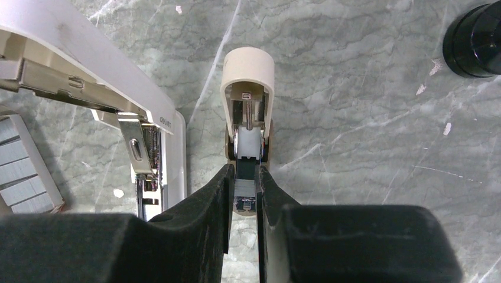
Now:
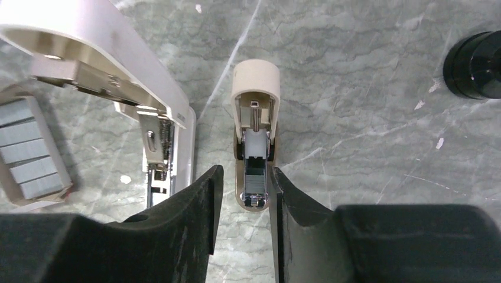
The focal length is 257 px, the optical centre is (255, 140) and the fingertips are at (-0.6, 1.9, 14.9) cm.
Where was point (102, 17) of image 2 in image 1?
[44, 6]
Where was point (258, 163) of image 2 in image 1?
[251, 164]
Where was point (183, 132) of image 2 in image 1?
[171, 138]
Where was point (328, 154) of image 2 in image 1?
[327, 150]
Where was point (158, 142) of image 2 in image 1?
[143, 151]
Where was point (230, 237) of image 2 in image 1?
[231, 246]
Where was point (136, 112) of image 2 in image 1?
[117, 119]
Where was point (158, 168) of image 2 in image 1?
[147, 178]
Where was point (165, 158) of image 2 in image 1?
[154, 167]
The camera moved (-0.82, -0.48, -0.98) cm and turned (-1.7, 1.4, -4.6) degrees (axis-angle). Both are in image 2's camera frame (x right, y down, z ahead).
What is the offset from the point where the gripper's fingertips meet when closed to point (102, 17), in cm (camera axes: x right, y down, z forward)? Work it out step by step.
Same point in image 1: (44, 6)
Lens distortion: small
Corrected for the turn = (44, 6) rotated by (1.7, -1.4, 4.6) degrees = (42, -24)
Shift in x = 42 - 102 = -60 px
Pixels from centre = 42 - 255 = -213 px
Depth = (focal length * move right - pixels from centre * move ahead) / shift = (257 * (-0.82) - (-213) * (-0.98)) / (-60) = (-210.74 - 208.74) / (-60) = -419.48 / (-60) = 7.0 cm
Right of the camera = (x - centre x) * depth / focal length = (102 - 255) * 7.0 / 257 = -4.2 cm
Down from the camera = (y - centre y) * depth / focal length = (17 - 140) * 7.0 / 257 = -3.4 cm
Offset = (right, down, depth) - fingertips = (-4.2, -3.4, 7.0) - (-0.6, 1.9, 14.9) = (-3.6, -5.3, -7.9) cm
Is that point where the fingertips would close? no
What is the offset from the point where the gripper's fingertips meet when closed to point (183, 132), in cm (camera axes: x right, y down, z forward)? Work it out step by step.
Same point in image 1: (171, 138)
Lens distortion: small
Corrected for the turn = (171, 138) rotated by (1.7, -1.4, 4.6) degrees = (165, 123)
Shift in x = 165 - 183 = -18 px
Pixels from centre = 165 - 255 = -90 px
Depth = (focal length * move right - pixels from centre * move ahead) / shift = (257 * (-0.82) - (-90) * (-0.98)) / (-18) = (-210.74 - 88.2) / (-18) = -298.94 / (-18) = 16.6 cm
Right of the camera = (x - centre x) * depth / focal length = (183 - 255) * 16.6 / 257 = -4.7 cm
Down from the camera = (y - centre y) * depth / focal length = (132 - 140) * 16.6 / 257 = -0.5 cm
Offset = (right, down, depth) - fingertips = (-4.7, -0.5, 16.6) - (-0.6, 1.9, 14.9) = (-4.1, -2.4, 1.7) cm
Is that point where the fingertips would close? no
